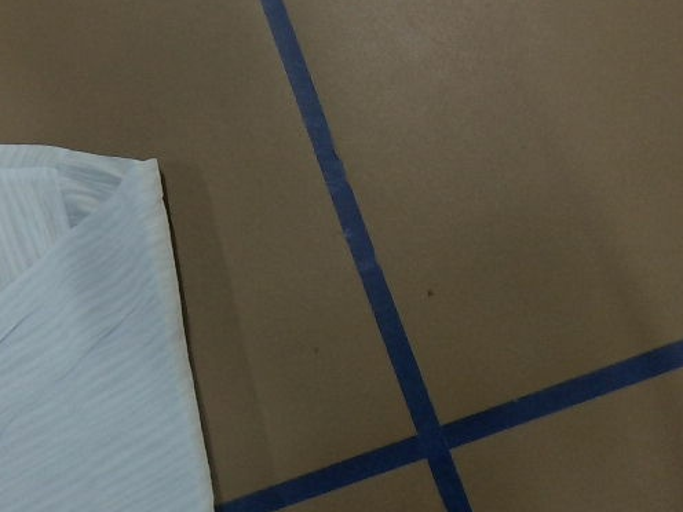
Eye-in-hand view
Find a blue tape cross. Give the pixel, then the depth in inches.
(426, 438), 10.4 inches
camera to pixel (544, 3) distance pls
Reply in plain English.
The distance from the camera to pixel (544, 3) comes out to 10.9 inches.
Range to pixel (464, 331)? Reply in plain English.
The range from the camera to pixel (464, 331) is 10.5 inches.
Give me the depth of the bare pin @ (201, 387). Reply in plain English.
The camera can't see the bare pin from here.
